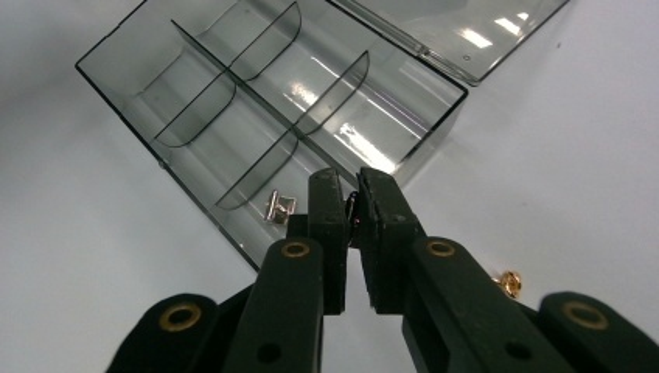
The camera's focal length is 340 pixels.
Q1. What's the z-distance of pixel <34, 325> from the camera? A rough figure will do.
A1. The depth is 0.21 m.

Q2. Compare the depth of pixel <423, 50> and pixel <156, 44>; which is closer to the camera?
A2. Looks like pixel <423, 50>.

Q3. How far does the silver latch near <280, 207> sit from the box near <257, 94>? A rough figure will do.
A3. roughly 0.07 m

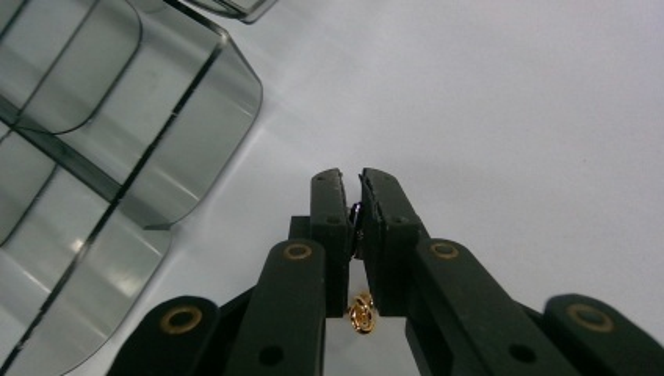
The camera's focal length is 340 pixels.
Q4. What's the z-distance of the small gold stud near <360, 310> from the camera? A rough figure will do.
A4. The depth is 0.11 m.

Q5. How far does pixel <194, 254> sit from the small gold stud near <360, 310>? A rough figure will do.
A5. roughly 0.07 m

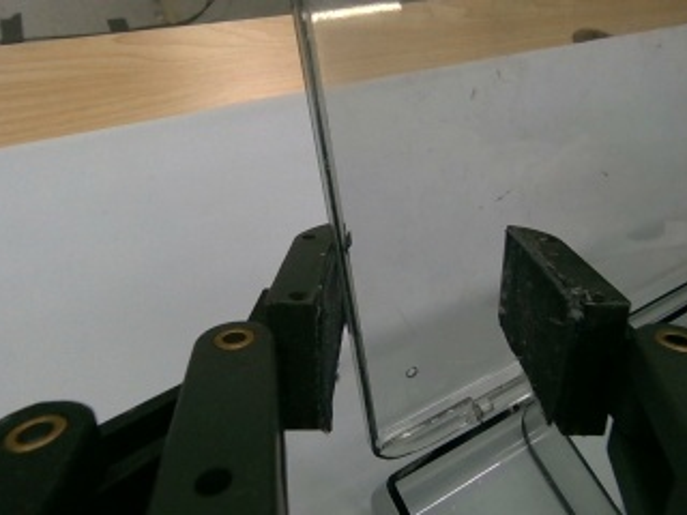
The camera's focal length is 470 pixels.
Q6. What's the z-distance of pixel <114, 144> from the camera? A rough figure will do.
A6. The depth is 0.23 m.

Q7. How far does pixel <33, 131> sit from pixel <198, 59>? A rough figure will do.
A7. roughly 0.10 m

